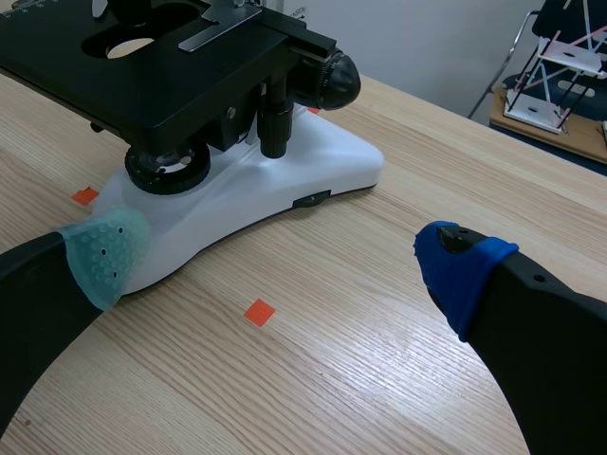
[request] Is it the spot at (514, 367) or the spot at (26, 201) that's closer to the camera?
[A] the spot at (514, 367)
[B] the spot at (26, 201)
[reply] A
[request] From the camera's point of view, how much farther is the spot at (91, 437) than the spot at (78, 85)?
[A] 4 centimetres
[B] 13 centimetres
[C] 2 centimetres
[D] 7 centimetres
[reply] D
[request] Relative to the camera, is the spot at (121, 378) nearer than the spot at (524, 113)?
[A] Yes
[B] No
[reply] A
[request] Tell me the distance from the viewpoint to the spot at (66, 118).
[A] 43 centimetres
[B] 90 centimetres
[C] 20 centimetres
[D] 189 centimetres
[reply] A
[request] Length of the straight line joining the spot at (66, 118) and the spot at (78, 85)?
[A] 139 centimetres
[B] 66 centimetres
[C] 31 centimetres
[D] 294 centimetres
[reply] C
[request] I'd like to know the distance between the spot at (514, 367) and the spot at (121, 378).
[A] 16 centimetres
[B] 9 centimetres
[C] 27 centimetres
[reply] C
